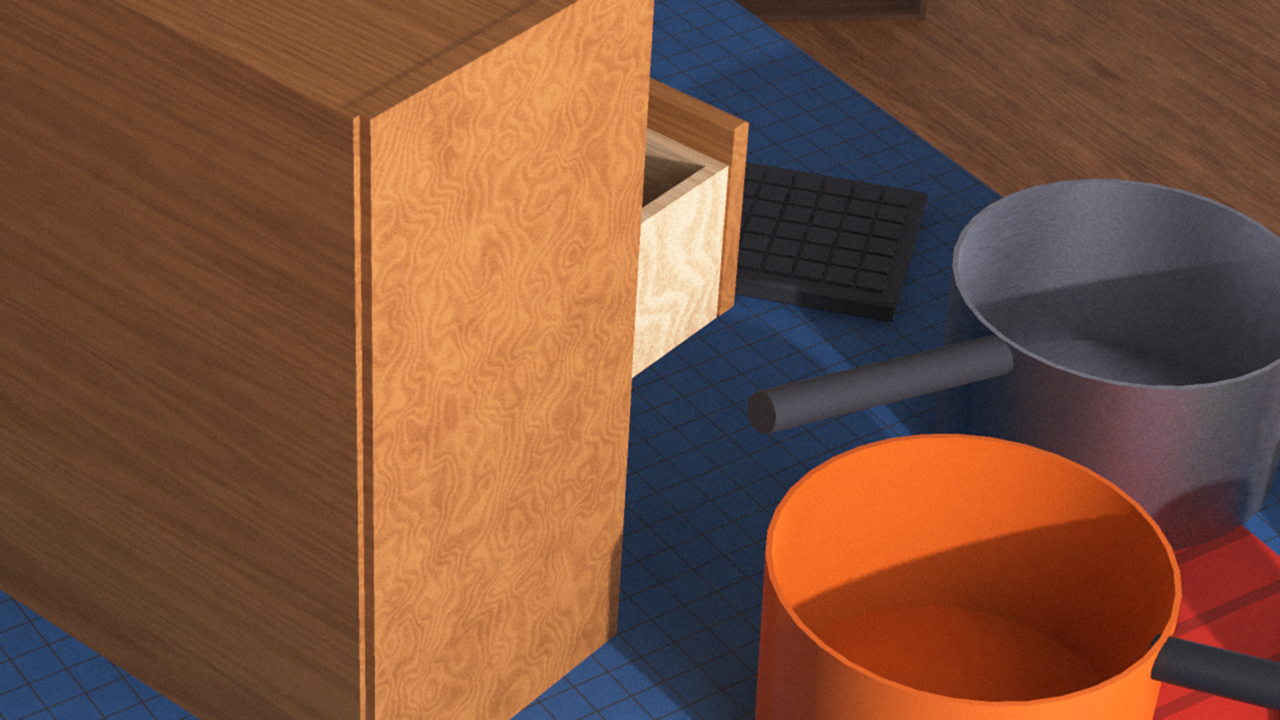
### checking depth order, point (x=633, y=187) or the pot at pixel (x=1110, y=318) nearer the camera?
Point (x=633, y=187).

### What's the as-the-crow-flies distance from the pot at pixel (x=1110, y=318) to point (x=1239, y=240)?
0.10 m.

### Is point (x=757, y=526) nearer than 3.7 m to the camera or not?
Yes.

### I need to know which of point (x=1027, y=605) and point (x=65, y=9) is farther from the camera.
Point (x=1027, y=605).

